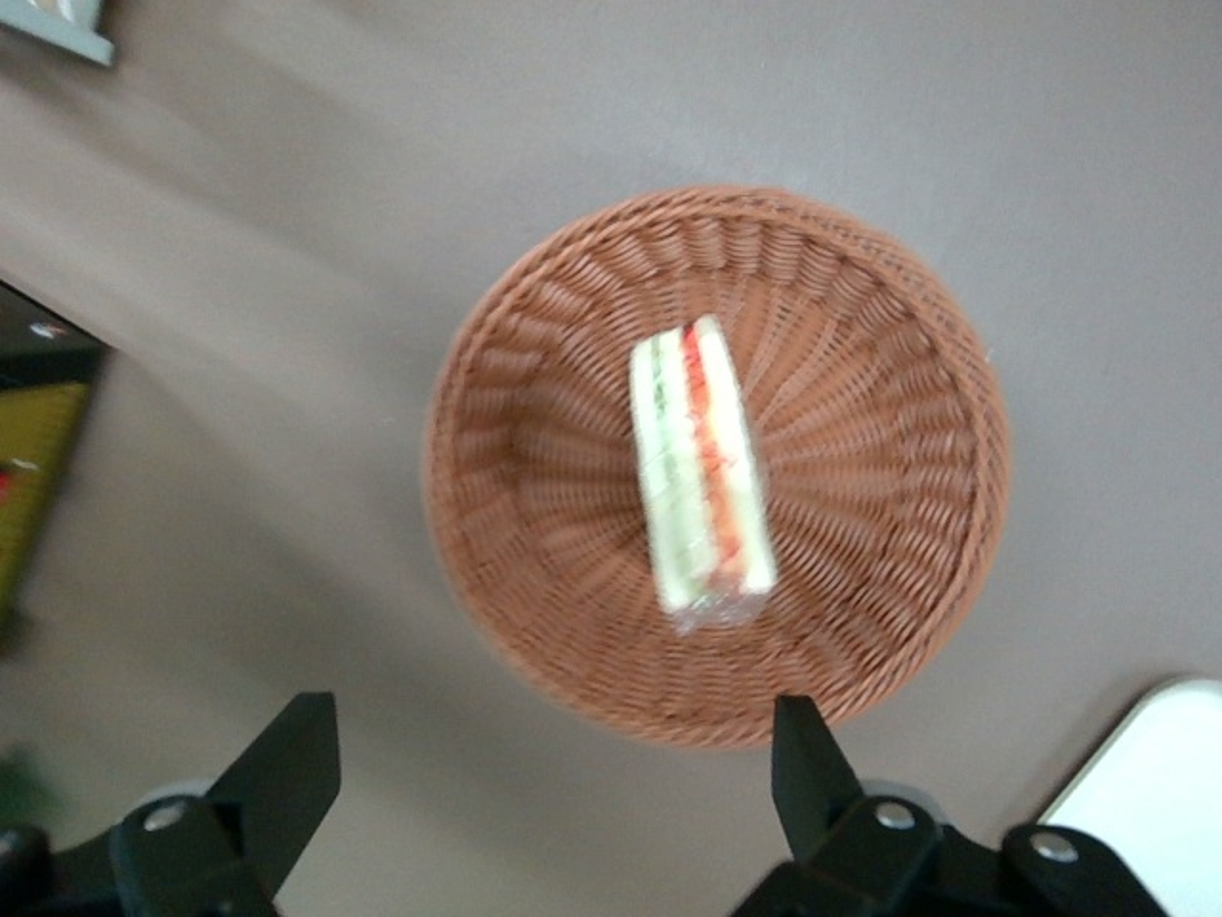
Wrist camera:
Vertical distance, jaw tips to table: 27.5 cm.
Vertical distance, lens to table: 42.1 cm.
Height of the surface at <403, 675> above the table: 0.0 cm.
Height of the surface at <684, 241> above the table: 3.4 cm.
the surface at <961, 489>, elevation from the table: 4.8 cm.
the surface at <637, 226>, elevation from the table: 5.1 cm.
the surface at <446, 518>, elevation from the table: 5.1 cm.
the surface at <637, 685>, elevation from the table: 3.6 cm.
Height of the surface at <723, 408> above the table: 7.5 cm.
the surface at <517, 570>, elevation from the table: 2.6 cm.
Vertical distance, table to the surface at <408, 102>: 0.0 cm.
